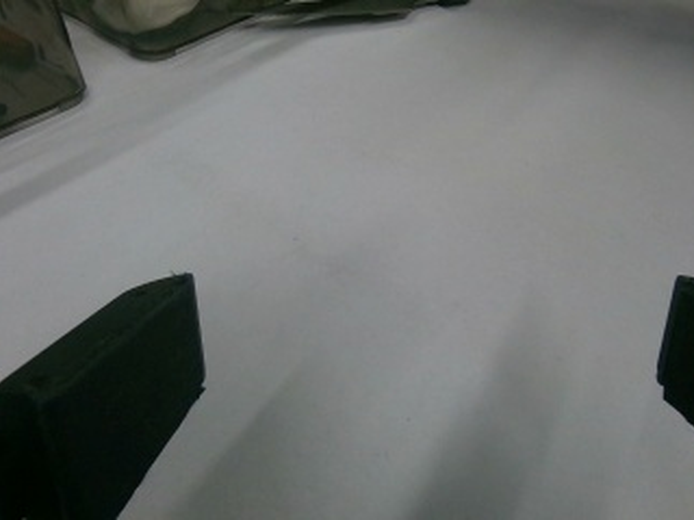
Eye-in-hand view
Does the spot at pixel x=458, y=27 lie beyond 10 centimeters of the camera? Yes.
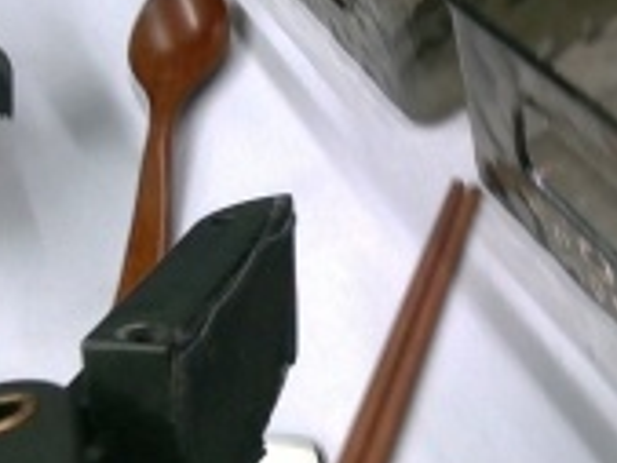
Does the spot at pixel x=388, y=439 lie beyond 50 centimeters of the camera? No.
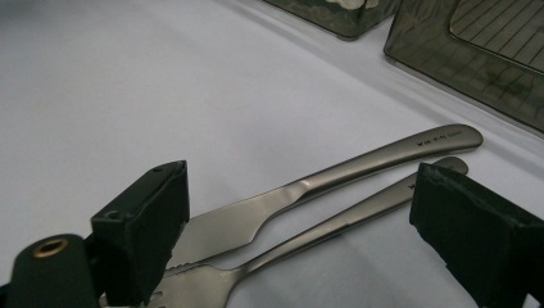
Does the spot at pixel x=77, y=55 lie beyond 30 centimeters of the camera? No.
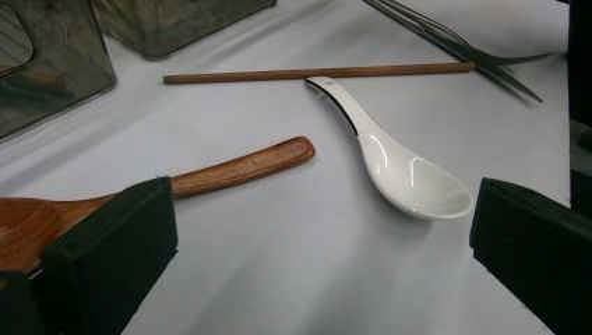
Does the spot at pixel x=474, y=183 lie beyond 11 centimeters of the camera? Yes.
